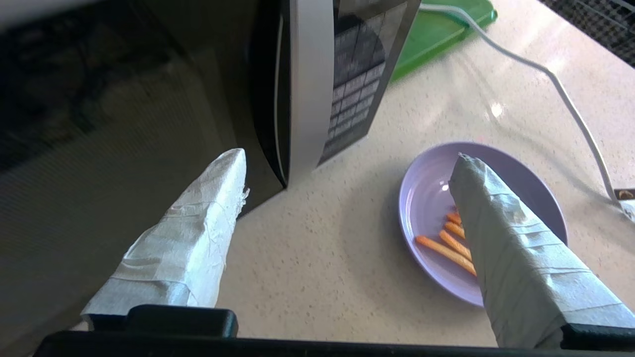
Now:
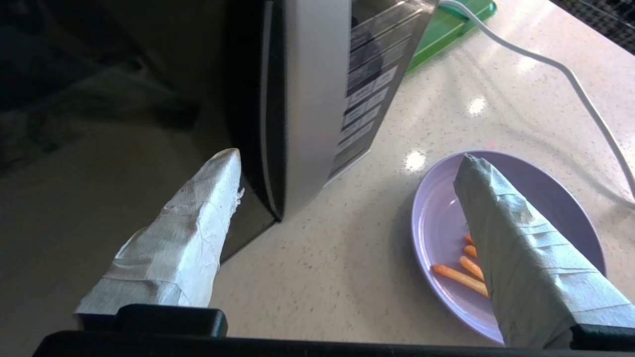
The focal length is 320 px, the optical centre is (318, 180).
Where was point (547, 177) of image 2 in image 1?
[525, 168]
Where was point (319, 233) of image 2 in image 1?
[320, 203]
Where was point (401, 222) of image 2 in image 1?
[392, 200]
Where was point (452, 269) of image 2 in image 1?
[432, 241]
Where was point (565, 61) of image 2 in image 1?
[558, 68]
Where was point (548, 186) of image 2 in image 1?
[525, 177]
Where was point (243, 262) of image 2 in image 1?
[255, 222]
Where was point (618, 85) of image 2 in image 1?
[608, 91]
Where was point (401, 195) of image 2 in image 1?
[393, 177]
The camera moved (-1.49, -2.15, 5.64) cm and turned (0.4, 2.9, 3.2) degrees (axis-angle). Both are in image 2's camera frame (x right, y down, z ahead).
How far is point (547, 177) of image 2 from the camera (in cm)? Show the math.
Same point in image 1: (525, 168)
Lens distortion: small
Without the rotation = (525, 168) rotated by (-0.4, -2.9, -3.2) degrees = (502, 160)
Parallax in x = 502 - 547 = -45 px
Pixels from centre = 502 - 318 = 184 px
Depth = (focal length * move right - pixels from centre * move ahead) / parallax = (320 * (-1.49) - 184 * 5.64) / (-45) = (-476.8 - 1037.76) / (-45) = -1514.56 / (-45) = 33.7 cm
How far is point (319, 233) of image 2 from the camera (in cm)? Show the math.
Same point in image 1: (320, 203)
Lens distortion: small
Without the rotation = (320, 203) rotated by (-0.4, -2.9, -3.2) degrees = (305, 206)
Parallax in y = 206 - 233 = -27 px
Pixels from centre = 206 - 180 = 26 px
Depth = (focal length * move down - pixels from centre * move ahead) / parallax = (320 * (-2.15) - 26 * 5.64) / (-27) = (-688 - 146.64) / (-27) = -834.64 / (-27) = 30.9 cm
